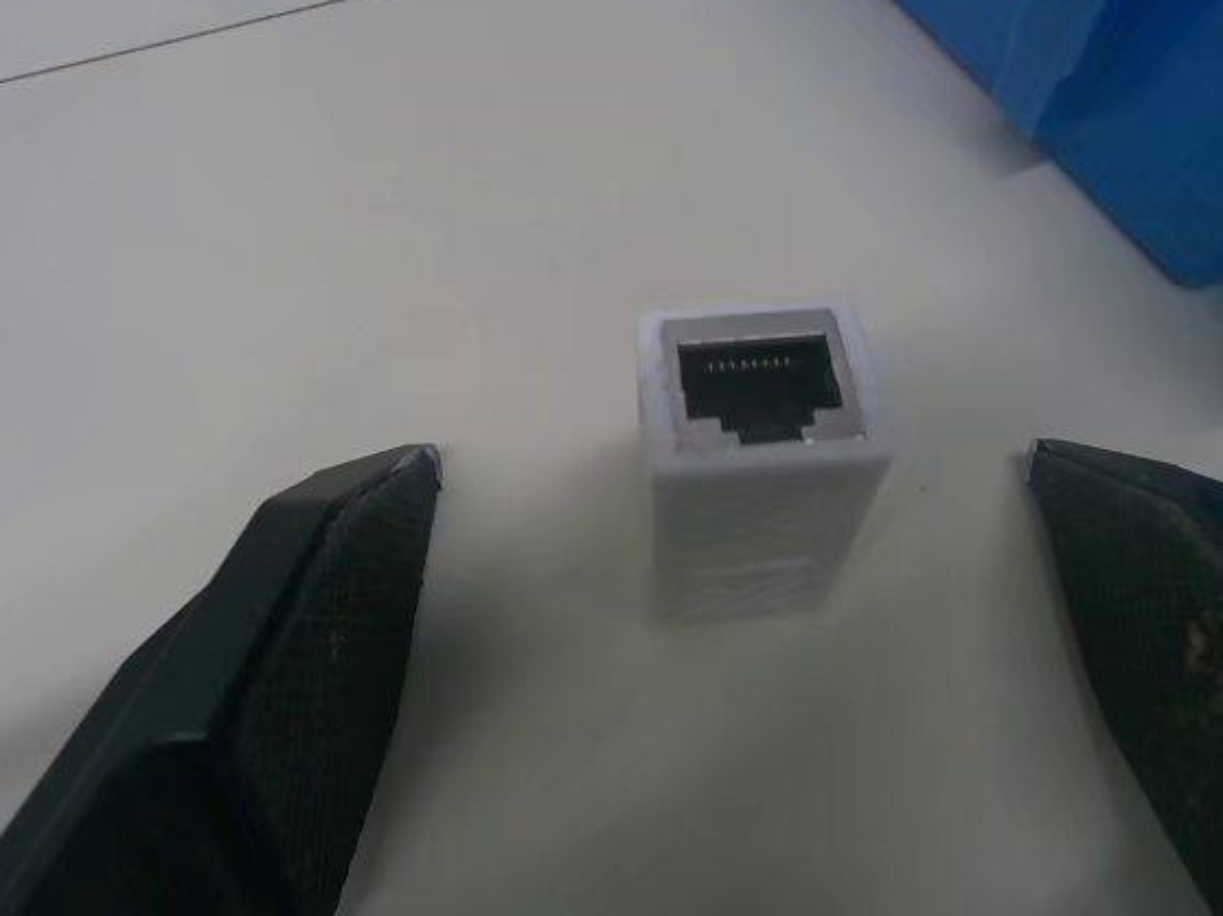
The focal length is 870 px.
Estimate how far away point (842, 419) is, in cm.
7.6
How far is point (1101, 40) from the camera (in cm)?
11.1
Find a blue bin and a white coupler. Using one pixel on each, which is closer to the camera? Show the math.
Blue bin: pixel (1103, 40), depth ≈ 11.1 cm
White coupler: pixel (757, 454), depth ≈ 7.5 cm
Comparison: 7.5 < 11.1
Closer to the camera: white coupler
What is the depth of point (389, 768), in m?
0.084
